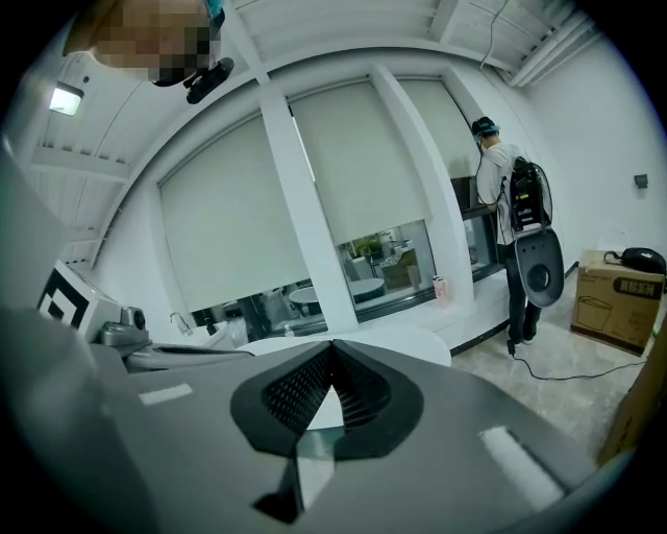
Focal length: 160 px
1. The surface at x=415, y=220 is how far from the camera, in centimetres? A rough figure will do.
The camera is 108 cm from the surface at x=415, y=220.
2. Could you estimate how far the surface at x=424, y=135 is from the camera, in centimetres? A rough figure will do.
Looks like 80 cm.
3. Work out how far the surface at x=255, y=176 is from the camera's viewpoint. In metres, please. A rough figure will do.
Maybe 1.15 m.
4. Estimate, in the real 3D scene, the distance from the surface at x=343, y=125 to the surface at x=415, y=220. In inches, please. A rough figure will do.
Best guess: 38 in.
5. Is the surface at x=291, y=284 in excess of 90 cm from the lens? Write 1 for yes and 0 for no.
1
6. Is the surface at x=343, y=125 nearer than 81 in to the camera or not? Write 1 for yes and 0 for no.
1
